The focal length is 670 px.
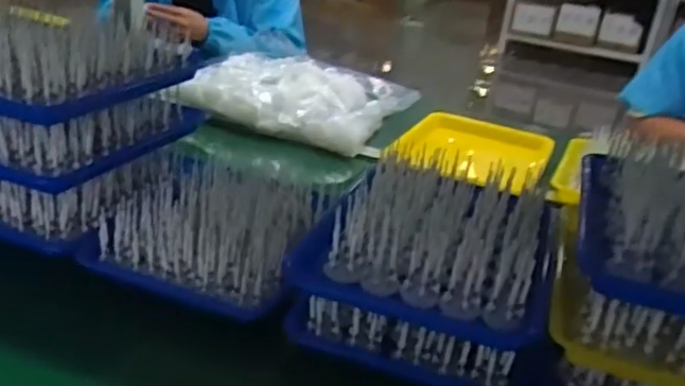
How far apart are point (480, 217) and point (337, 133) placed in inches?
20.73

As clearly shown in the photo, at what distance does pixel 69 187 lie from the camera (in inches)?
30.56

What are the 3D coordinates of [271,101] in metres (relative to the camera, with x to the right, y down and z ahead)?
(-0.129, -0.168, 1.231)

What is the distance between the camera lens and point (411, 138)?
121.3cm

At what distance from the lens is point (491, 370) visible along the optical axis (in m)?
0.645

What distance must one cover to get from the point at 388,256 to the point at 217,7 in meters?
1.227

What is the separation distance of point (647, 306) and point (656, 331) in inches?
0.88

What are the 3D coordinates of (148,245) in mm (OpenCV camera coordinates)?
(-218, 59, 756)

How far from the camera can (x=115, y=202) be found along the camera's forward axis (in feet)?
2.709

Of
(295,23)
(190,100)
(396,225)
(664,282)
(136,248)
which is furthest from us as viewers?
(295,23)

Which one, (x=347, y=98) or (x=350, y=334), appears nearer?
(x=350, y=334)

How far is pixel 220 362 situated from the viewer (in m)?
0.785

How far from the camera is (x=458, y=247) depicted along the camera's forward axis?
64.5cm

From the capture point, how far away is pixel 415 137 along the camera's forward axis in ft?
4.006

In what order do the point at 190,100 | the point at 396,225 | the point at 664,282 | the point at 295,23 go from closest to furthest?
the point at 664,282
the point at 396,225
the point at 190,100
the point at 295,23

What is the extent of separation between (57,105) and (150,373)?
0.323m

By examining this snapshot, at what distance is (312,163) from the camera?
4.114 feet

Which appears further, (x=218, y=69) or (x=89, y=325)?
(x=218, y=69)

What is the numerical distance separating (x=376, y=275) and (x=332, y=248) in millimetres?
51

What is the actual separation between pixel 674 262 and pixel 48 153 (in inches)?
25.64

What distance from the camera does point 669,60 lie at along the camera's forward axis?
4.643ft

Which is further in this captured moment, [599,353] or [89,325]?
[89,325]

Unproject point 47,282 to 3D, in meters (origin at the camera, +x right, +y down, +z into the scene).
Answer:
(-0.334, 0.101, 0.761)
